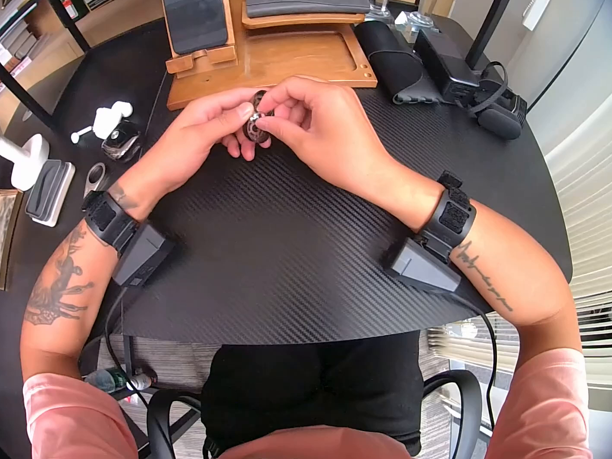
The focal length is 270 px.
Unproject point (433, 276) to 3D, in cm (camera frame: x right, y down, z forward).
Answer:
(11.0, 4.0, 20.6)

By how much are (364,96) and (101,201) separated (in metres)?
0.33

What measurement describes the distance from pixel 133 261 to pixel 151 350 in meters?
0.94

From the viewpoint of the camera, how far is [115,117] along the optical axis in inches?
11.06

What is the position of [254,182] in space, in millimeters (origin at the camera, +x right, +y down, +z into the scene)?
(-53, -49, 267)

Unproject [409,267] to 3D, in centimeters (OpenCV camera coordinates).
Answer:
(8.6, 3.1, 20.6)

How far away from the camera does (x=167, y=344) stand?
0.87 m

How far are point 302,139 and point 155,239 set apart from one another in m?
0.15

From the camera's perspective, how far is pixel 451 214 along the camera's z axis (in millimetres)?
190

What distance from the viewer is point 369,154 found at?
0.20m

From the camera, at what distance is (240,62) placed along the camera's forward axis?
307 millimetres

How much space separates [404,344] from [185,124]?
47.9cm

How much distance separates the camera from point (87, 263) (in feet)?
0.61

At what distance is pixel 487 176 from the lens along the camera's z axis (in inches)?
12.13

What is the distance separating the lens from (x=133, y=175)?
0.20 m

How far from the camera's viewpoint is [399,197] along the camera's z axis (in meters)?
0.21
